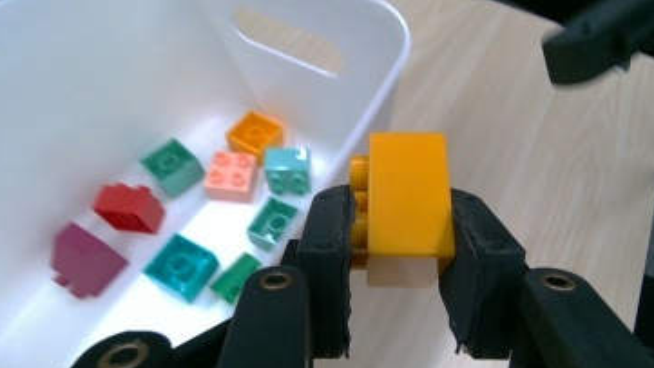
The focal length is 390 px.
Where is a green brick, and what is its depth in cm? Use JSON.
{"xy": [171, 162], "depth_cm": 29.1}
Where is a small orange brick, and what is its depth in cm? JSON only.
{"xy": [230, 178], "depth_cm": 28.1}
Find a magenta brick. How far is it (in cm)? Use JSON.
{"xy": [89, 263], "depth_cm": 24.0}
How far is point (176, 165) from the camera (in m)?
0.287
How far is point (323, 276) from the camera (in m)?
0.071
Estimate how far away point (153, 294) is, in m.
0.258
